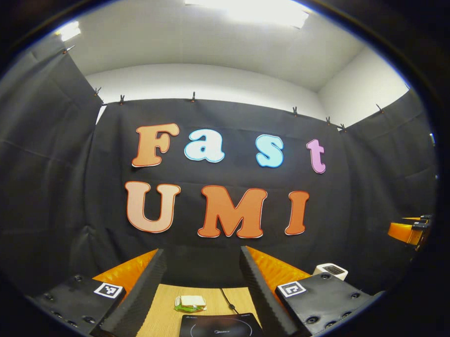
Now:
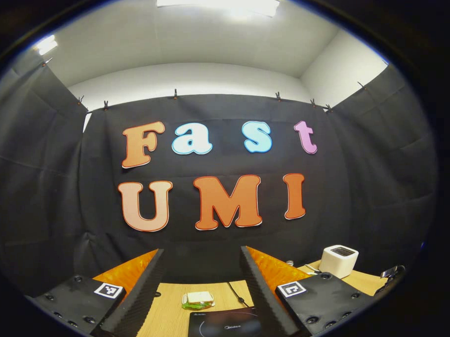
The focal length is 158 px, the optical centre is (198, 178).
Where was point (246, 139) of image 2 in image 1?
[259, 153]
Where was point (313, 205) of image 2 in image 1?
[313, 224]
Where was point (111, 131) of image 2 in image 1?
[125, 126]
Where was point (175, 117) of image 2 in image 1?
[190, 121]
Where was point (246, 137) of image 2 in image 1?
[259, 150]
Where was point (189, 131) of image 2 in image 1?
[203, 138]
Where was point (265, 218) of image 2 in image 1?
[266, 232]
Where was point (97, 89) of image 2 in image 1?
[114, 82]
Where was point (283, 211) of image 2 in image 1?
[284, 227]
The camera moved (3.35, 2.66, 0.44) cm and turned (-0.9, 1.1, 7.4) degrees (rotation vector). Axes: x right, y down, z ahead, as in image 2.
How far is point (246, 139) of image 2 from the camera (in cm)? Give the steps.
In image 1: (259, 153)
Lens distortion: too large to triangulate
Estimated depth ~ 87.5 cm
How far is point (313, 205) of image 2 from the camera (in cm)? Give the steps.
In image 1: (313, 224)
Lens distortion: too large to triangulate
Estimated depth ~ 77.5 cm
